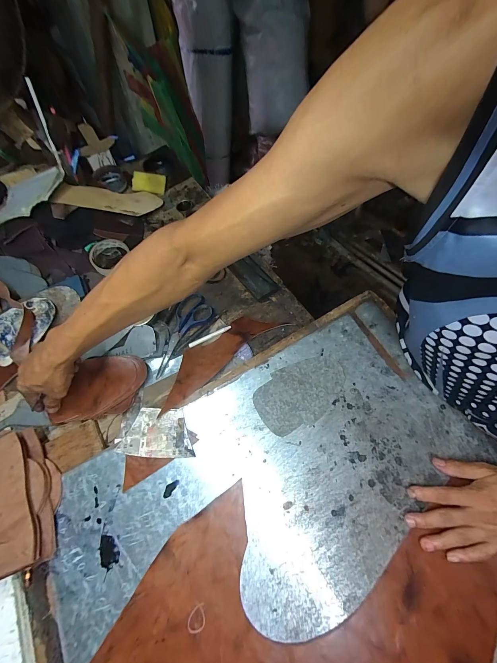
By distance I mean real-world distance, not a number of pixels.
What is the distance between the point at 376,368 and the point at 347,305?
0.403 ft

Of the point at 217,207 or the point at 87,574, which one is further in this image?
the point at 87,574

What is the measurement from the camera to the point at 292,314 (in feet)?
1.758

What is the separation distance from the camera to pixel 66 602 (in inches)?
14.03

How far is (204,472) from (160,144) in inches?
36.14

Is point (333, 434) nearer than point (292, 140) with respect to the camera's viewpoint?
No

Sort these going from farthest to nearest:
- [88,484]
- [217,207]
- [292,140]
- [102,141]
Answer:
[102,141], [88,484], [217,207], [292,140]

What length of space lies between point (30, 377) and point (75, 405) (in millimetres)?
102

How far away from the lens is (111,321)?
344mm

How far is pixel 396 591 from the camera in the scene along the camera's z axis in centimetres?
33.5

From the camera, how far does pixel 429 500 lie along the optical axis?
0.361 metres

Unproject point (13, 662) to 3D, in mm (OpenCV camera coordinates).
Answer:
(-277, 390, 320)

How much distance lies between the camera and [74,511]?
399 millimetres

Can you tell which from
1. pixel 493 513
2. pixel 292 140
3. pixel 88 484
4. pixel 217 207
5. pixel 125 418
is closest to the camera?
pixel 292 140

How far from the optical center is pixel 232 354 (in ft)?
1.612

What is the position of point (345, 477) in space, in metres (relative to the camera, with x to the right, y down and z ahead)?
(0.141, 0.211, 0.393)

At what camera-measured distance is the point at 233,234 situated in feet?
0.827

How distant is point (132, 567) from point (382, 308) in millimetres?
551

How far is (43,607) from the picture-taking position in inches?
13.99

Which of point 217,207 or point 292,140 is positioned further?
point 217,207

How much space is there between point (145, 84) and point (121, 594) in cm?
95.2

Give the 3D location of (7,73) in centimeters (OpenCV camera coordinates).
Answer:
(-53.7, -57.6, 60.6)

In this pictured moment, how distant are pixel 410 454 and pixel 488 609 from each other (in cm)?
17.4
